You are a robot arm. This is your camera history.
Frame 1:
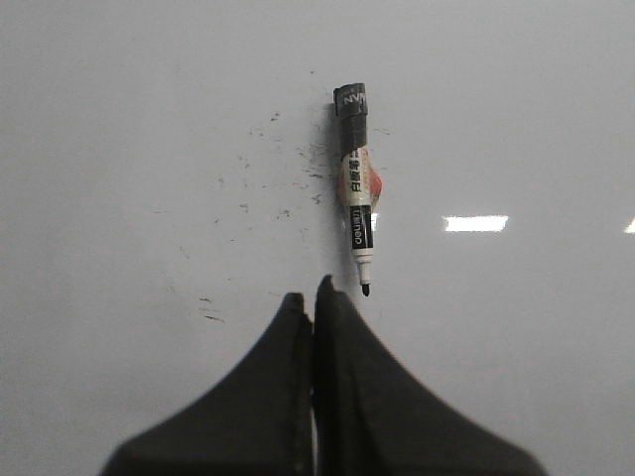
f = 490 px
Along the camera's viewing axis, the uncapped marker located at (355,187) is 0.31 m out.
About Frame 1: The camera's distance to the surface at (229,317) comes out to 0.33 m.
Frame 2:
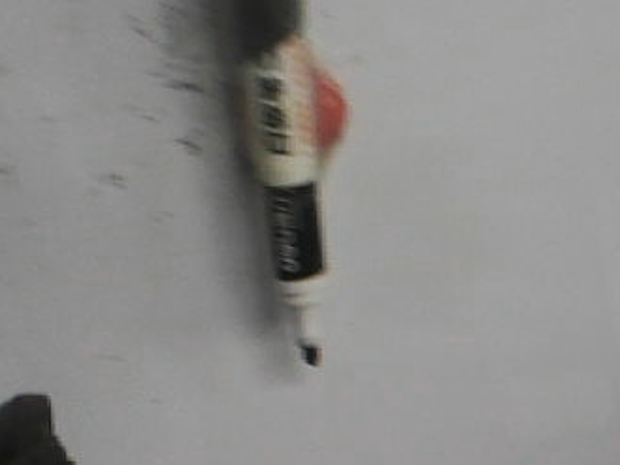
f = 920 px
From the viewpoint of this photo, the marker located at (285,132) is 0.24 m away.
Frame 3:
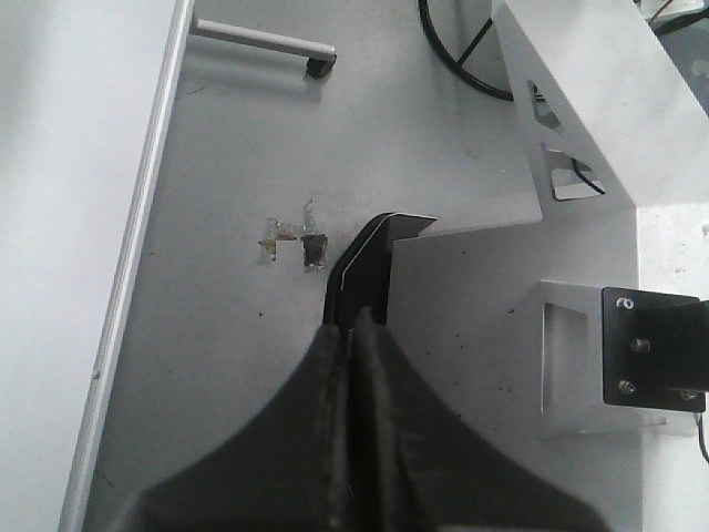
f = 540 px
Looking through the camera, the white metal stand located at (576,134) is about 0.45 m away.
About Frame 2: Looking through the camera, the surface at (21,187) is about 0.27 m away.
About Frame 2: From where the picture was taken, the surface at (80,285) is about 0.28 m away.
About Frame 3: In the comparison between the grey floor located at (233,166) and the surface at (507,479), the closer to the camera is the surface at (507,479).
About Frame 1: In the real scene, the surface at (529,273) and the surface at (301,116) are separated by 0.19 m, point to point.
